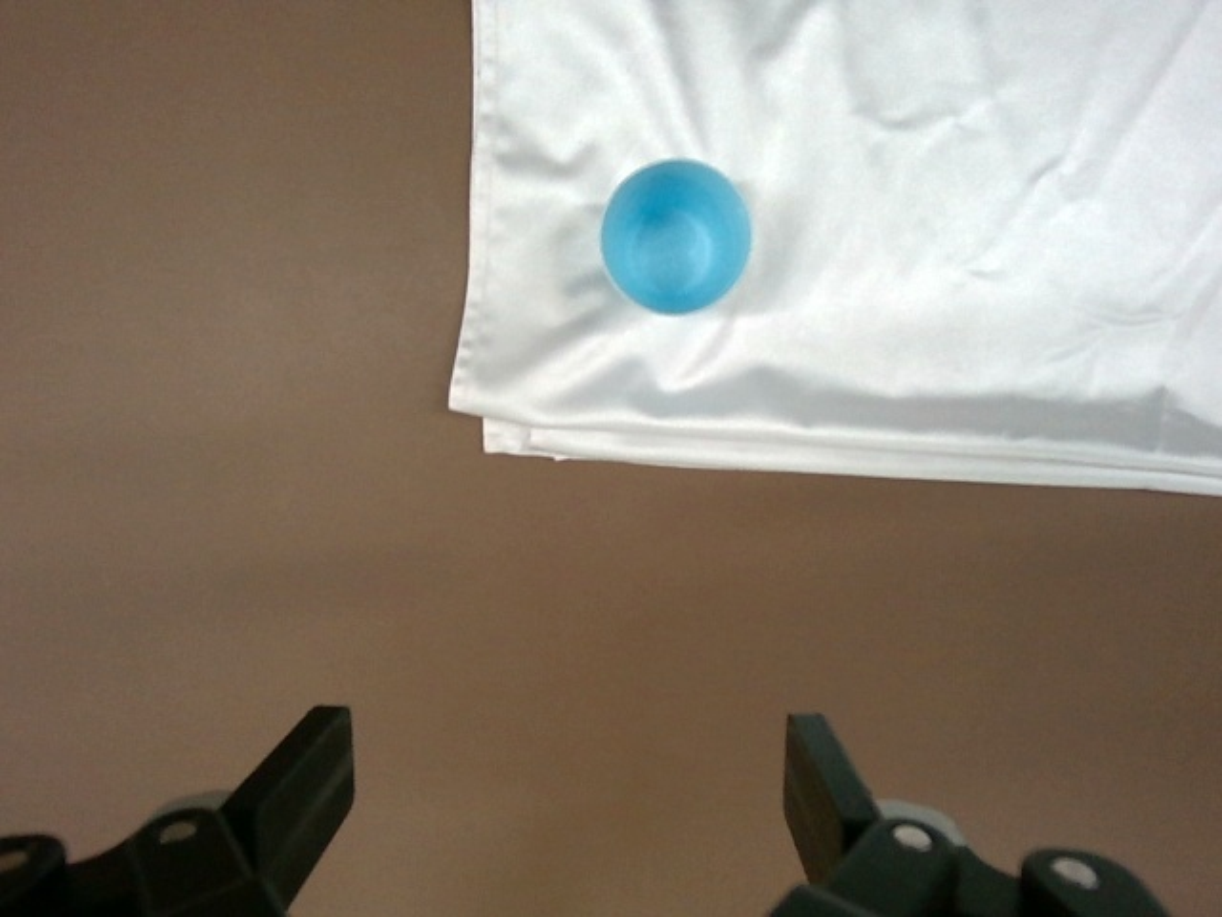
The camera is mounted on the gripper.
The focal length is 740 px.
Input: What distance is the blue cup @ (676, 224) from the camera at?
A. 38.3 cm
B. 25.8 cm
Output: A.
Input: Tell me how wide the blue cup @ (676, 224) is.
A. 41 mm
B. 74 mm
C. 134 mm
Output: B.
